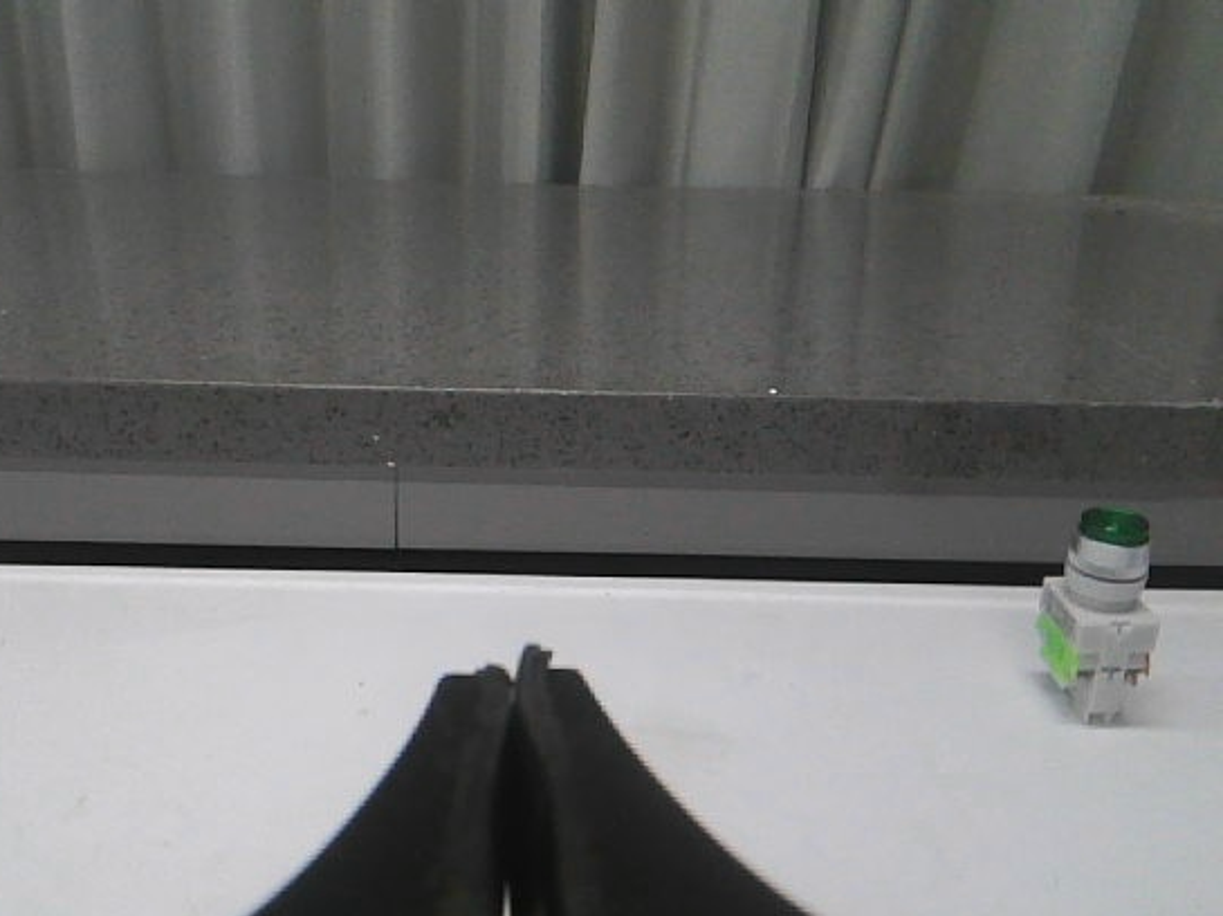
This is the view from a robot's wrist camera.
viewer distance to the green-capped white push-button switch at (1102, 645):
17 in
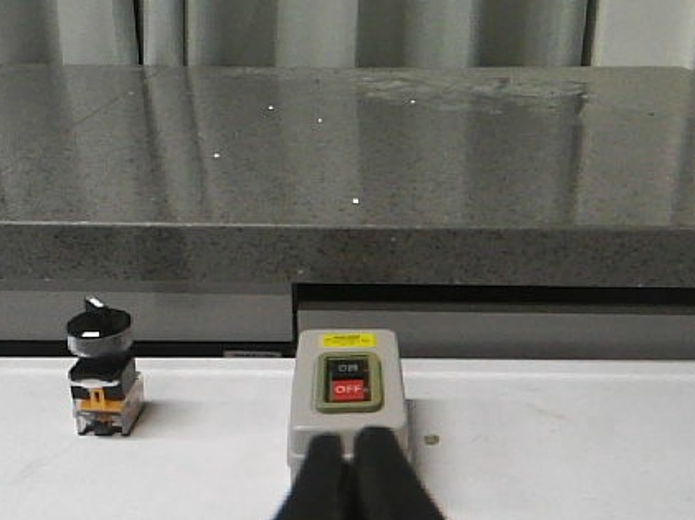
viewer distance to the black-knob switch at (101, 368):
17 in
